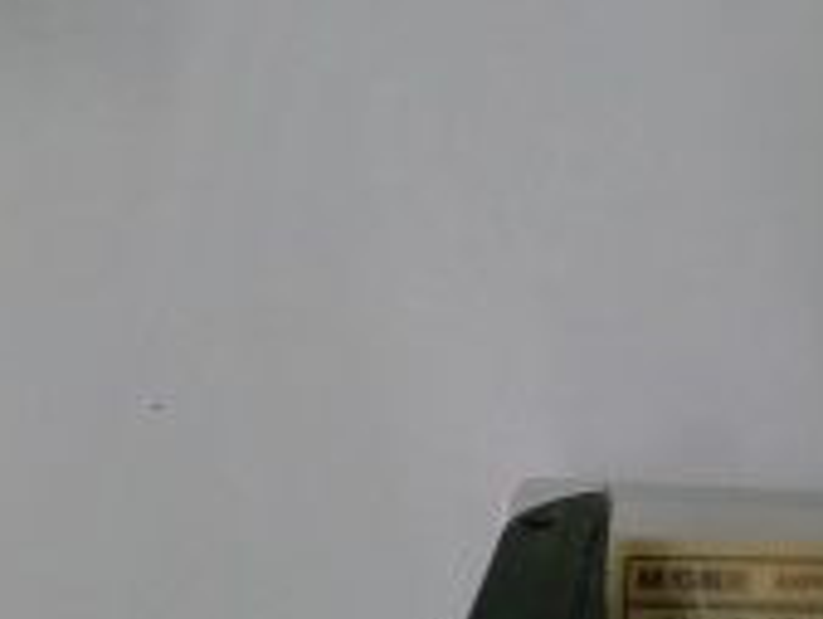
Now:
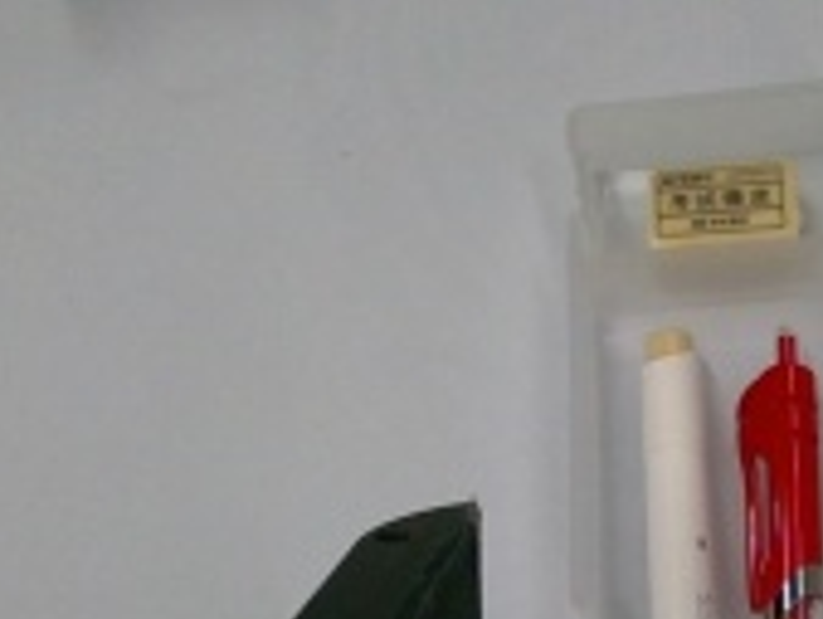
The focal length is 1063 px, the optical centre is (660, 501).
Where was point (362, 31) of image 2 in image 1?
[220, 156]
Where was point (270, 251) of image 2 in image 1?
[23, 590]
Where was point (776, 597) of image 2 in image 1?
out of view
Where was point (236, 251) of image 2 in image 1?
out of view
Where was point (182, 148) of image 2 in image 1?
out of view
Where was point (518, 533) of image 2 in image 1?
out of view
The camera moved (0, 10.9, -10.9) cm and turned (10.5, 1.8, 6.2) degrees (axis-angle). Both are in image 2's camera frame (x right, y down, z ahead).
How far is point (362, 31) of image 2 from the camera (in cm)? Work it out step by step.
Same point in image 1: (220, 156)
Lens distortion: small
With the camera's turn undone = (220, 156) rotated by (-10.5, -1.8, -6.2) degrees = (174, 407)
Shift in y = 407 - 31 = 376 px
Pixels from centre = 407 - 501 = -94 px
Depth = (focal length × move down - pixels from centre × move ahead) / shift = (1063 × 10.9 - (-94) × (-10.9)) / 376 = (11586.7 - 1024.6) / 376 = 10562.1 / 376 = 28.1 cm
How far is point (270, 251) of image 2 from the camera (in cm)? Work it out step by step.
Same point in image 1: (23, 590)
Lens distortion: small
With the camera's turn undone = (23, 590) rotated by (-10.5, -1.8, -6.2) degrees = (-25, 871)
Shift in y = 871 - 251 = 620 px
Pixels from centre = 871 - 501 = 370 px
Depth = (focal length × move down - pixels from centre × move ahead) / shift = (1063 × 10.9 - 370 × (-10.9)) / 620 = (11586.7 - (-4033)) / 620 = 15619.7 / 620 = 25.2 cm
